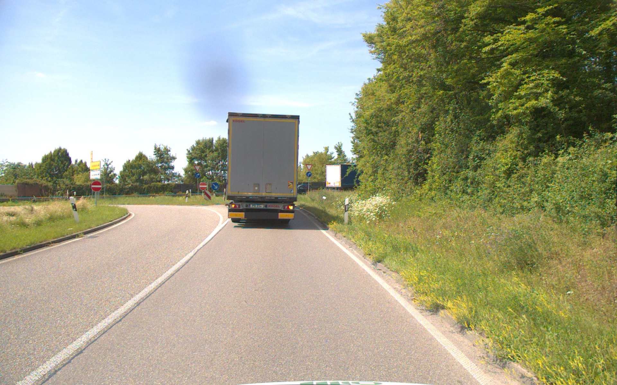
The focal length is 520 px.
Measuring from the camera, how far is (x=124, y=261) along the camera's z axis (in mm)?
10523

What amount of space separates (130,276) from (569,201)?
833 centimetres

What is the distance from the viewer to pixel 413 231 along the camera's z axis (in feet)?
55.7

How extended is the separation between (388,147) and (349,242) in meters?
19.2

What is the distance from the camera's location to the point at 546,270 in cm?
871

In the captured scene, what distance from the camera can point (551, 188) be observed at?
10416mm

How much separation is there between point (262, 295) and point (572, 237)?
5582 mm

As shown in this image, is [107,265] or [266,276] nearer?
[266,276]

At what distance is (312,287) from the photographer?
8084 mm

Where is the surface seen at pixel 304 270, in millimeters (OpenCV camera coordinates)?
(-166, 1457, 9706)

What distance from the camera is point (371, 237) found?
1339 centimetres

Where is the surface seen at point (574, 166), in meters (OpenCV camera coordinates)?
(5.40, -0.46, 10.74)

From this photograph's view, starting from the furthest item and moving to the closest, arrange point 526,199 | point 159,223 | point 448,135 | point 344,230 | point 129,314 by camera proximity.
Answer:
point 159,223 → point 448,135 → point 344,230 → point 526,199 → point 129,314

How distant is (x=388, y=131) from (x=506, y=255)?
2055 cm

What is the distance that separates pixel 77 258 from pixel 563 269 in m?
9.45

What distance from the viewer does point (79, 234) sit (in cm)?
1559

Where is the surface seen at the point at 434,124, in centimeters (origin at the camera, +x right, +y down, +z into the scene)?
(525, -268, 2256)

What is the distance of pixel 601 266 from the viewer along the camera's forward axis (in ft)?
25.4

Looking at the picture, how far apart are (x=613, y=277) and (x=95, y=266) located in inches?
351

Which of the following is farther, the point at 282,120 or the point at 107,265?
the point at 282,120

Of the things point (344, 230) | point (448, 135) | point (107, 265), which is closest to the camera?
point (107, 265)

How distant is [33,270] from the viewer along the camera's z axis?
31.8ft

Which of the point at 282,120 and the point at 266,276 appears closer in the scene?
the point at 266,276
